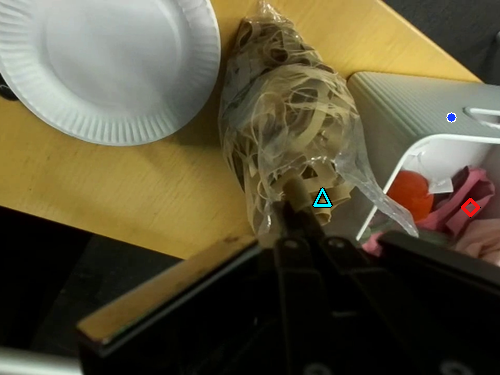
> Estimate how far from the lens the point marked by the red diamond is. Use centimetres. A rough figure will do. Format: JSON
{"value_cm": 58}
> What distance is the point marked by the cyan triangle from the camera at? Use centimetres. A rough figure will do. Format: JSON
{"value_cm": 36}
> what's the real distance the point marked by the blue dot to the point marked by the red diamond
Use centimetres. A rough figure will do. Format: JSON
{"value_cm": 26}
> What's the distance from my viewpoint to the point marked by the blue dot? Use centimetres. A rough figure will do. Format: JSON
{"value_cm": 38}
